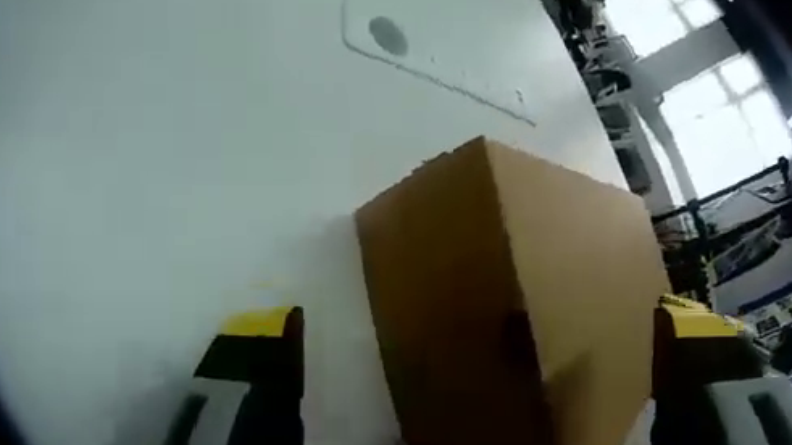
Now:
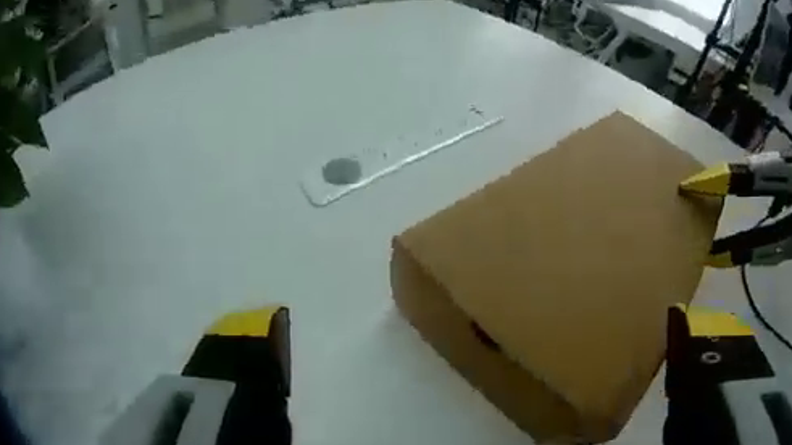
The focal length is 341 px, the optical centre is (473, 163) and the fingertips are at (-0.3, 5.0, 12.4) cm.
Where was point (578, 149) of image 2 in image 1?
[594, 192]
